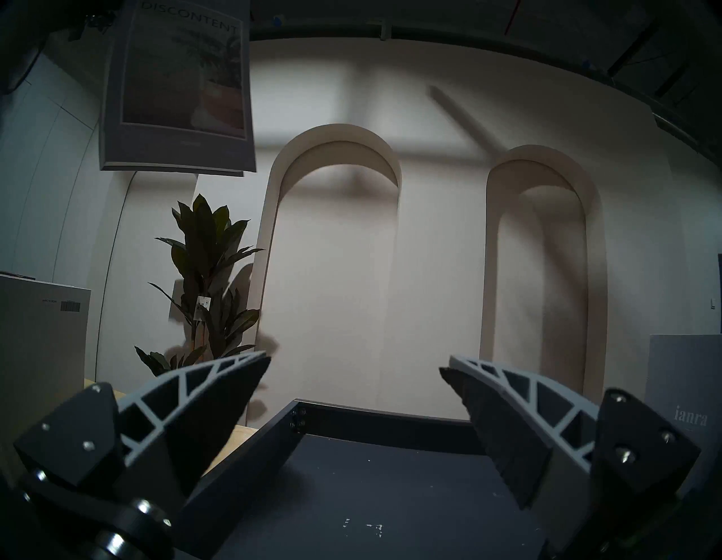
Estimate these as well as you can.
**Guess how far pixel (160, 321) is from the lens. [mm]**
The camera is 1706mm from pixel (160, 321).

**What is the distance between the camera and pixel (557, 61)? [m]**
Close to 1.641m.

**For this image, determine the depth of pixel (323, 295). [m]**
Close to 1.695m.

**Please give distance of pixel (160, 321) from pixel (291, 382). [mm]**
984mm

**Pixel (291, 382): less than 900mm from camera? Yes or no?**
no

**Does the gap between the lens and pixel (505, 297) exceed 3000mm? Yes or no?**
no

